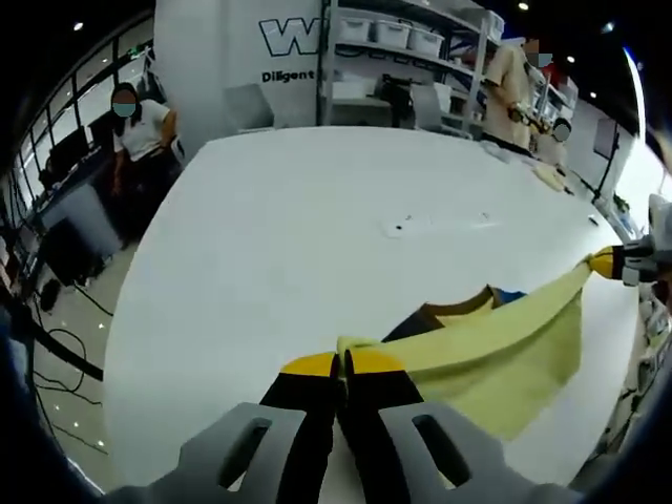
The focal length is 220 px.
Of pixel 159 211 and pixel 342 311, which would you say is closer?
pixel 342 311

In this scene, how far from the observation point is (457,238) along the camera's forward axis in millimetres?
346

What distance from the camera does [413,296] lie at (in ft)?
0.870

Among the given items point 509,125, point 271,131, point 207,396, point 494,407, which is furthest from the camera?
point 509,125

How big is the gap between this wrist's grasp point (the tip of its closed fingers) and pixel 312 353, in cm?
10.6

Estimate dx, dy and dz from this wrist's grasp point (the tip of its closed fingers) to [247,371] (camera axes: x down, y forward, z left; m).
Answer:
(0.071, 0.065, 0.093)

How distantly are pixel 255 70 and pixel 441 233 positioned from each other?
7.644 ft

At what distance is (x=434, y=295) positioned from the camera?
0.267 metres

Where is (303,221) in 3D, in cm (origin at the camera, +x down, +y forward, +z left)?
(-5.0, 35.1, 6.0)

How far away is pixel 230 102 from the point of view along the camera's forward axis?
3.811 ft

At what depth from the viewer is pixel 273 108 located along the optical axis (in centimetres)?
187.4

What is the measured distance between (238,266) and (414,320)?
235 mm

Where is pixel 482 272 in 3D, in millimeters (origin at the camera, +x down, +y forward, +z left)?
(32, 298, -221)

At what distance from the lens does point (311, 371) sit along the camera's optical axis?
0.089 metres

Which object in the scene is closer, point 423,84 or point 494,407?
point 494,407

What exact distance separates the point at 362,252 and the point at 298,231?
0.336 ft

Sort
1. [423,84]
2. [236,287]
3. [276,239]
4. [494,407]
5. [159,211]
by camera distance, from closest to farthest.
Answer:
1. [494,407]
2. [236,287]
3. [276,239]
4. [159,211]
5. [423,84]

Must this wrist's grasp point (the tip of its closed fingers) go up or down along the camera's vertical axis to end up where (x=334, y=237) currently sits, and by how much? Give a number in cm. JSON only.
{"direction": "up", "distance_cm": 7.2}

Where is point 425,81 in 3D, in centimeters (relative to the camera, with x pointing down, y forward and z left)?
(-206.5, 196.6, -102.0)

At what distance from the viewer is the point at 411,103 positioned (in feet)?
5.003

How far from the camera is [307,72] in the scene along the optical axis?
169.7 centimetres

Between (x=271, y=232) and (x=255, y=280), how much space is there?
9.0 cm

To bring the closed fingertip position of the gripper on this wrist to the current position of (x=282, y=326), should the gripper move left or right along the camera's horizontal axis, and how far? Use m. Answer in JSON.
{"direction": "left", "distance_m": 0.062}

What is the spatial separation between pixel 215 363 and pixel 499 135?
153.3 cm

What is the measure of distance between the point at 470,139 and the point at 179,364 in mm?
2099

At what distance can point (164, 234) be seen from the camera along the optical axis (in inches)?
12.35

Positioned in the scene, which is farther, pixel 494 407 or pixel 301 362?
pixel 494 407
